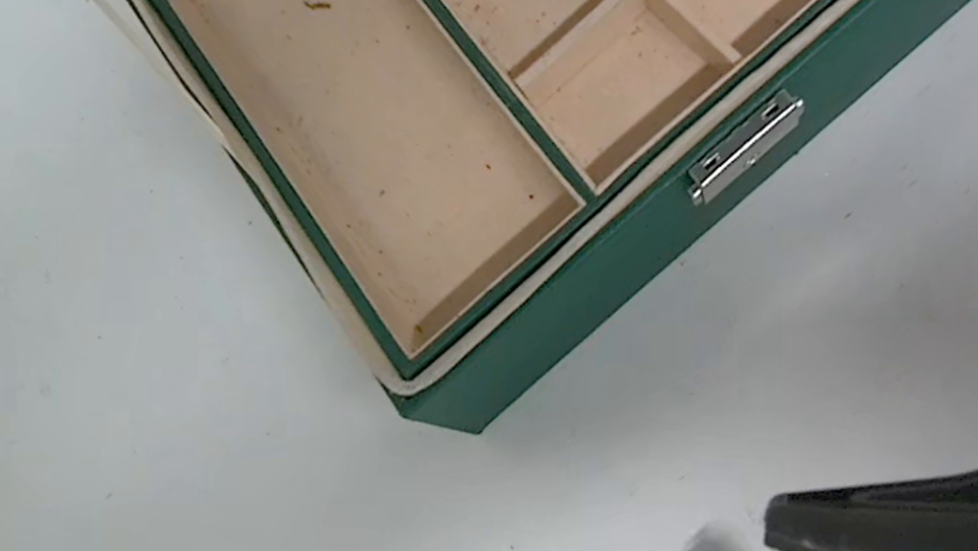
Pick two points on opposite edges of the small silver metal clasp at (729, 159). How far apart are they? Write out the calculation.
True span ≈ 3.8 cm
Edge pixels: (689, 192), (802, 100)
Span in the image = √((802 − 689)² + (192 − 100)²) = 146 px
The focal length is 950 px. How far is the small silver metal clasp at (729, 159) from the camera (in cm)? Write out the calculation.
Depth = focal length × true span ÷ span in the image = 950 × 3.8 ÷ 146 = 24.7 cm
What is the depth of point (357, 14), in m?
0.285
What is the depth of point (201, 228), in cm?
34.1
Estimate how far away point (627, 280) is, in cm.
28.8
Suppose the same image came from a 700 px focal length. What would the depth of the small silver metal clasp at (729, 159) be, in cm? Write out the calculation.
Depth = focal length × true span ÷ span in the image = 700 × 3.8 ÷ 146 = 18.2 cm
